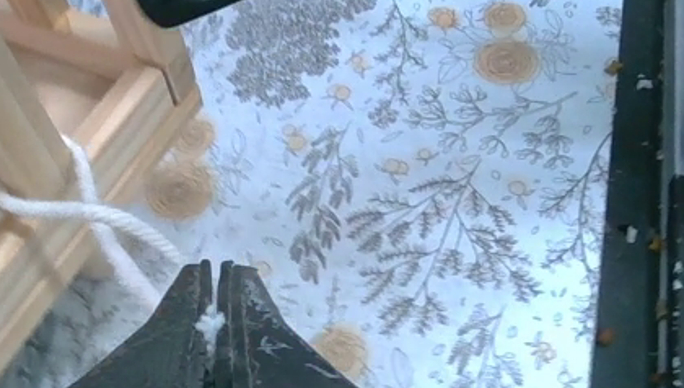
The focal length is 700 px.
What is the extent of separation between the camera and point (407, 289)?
1.225ft

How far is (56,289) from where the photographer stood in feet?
0.92

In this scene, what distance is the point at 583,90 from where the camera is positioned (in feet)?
1.46

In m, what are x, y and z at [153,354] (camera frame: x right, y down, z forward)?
(-0.025, 0.021, 0.090)

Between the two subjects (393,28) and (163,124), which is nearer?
(163,124)

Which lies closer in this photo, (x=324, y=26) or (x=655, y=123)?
(x=655, y=123)

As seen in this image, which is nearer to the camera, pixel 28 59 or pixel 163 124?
pixel 163 124

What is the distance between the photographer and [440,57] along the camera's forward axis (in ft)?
1.53

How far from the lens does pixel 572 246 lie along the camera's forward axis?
1.262 feet

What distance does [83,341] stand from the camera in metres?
0.36

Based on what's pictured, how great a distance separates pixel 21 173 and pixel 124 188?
66 millimetres

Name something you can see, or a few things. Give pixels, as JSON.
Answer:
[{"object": "white cord", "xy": [103, 217]}]

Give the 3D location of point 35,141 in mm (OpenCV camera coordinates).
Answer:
(-111, -19, 240)

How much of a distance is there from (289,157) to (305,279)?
0.277 ft

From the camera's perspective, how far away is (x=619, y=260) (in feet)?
1.26

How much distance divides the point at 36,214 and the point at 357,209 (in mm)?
196

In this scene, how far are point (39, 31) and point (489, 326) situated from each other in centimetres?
26.6

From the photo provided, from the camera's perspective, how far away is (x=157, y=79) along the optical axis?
0.985ft
